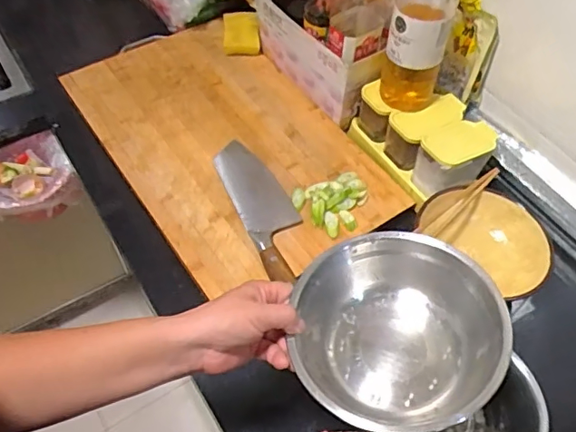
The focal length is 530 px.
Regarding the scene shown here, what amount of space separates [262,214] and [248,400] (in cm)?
25.4

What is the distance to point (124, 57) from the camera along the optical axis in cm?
96.9

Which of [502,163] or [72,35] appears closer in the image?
[502,163]

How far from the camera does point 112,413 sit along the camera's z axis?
1.309 m

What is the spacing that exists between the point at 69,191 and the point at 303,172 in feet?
1.399

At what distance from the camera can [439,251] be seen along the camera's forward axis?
0.499 m

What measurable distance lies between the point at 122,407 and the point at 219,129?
0.827 meters

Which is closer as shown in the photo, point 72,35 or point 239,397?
point 239,397

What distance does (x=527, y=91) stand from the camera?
2.890 ft

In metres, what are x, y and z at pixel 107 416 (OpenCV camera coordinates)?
(-0.449, 0.498, 1.311)

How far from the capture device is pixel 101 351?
1.395 feet

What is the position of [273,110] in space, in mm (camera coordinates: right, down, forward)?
(-24, -177, 884)

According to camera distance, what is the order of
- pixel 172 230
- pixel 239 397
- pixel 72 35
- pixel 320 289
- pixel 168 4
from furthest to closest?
1. pixel 72 35
2. pixel 168 4
3. pixel 172 230
4. pixel 239 397
5. pixel 320 289

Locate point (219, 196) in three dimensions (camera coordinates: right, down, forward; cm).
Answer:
(-10.3, -2.9, 78.4)

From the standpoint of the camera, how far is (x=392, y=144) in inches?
32.20

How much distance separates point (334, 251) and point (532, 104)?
1.857 feet

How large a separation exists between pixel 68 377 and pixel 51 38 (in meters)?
1.048

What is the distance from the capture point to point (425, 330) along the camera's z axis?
1.659 feet

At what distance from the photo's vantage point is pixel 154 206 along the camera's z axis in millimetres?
782

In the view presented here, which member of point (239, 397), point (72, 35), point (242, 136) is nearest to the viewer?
point (239, 397)

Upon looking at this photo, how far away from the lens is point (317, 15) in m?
0.808

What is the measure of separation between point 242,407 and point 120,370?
23.8 cm
